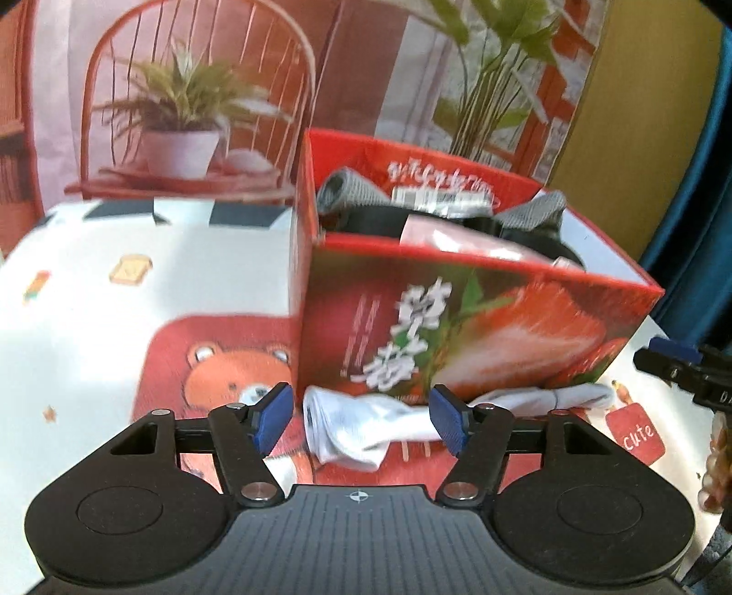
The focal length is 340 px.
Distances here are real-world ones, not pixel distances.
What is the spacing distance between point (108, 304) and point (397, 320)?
246mm

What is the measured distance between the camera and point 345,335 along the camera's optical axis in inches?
6.75

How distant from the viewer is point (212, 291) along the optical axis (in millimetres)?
278

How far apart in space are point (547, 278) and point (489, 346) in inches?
2.16

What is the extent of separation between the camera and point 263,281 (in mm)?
303

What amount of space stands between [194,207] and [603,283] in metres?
0.433

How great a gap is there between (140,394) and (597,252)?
1.345ft

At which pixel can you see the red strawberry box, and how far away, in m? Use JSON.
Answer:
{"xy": [458, 334], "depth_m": 0.184}

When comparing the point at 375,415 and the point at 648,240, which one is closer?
the point at 375,415

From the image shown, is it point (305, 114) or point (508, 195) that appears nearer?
point (508, 195)

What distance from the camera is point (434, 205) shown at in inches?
14.03

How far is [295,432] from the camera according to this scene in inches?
7.98

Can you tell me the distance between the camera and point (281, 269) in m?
0.323

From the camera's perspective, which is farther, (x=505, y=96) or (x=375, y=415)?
(x=505, y=96)

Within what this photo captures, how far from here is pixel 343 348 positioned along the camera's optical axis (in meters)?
0.178

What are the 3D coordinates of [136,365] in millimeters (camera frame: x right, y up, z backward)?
(-162, -41, -205)

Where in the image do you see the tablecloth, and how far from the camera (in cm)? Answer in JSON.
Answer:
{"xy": [92, 284], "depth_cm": 24.7}

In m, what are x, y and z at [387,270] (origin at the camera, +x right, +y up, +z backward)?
(0.011, 0.016, -0.149)

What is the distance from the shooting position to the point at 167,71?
0.356 m
